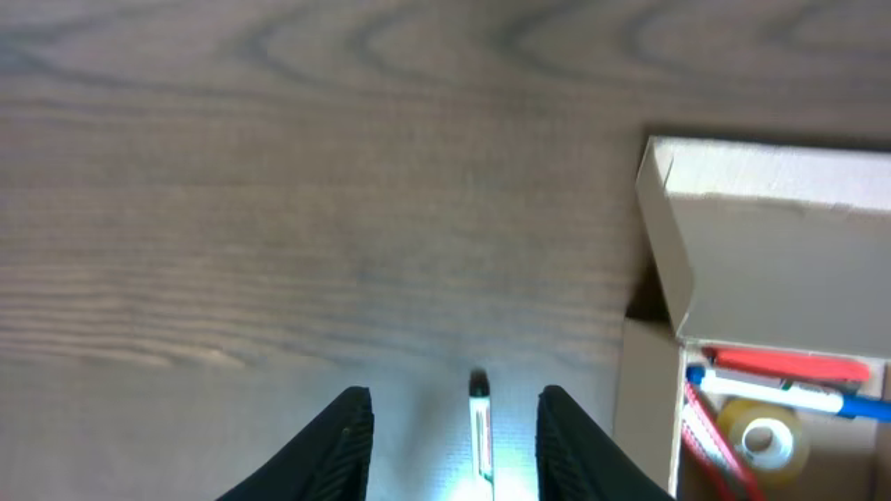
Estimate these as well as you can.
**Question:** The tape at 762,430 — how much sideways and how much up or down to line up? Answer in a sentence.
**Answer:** I'd say 0.223 meters to the right and 0.182 meters down.

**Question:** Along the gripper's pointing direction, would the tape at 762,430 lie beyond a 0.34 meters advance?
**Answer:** No.

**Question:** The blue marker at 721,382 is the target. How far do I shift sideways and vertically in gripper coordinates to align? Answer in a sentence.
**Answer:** The alignment correction needed for the blue marker at 721,382 in the tool frame is 0.183 meters to the right and 0.138 meters down.

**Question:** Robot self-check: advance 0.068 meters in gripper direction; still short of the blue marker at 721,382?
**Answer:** Yes.

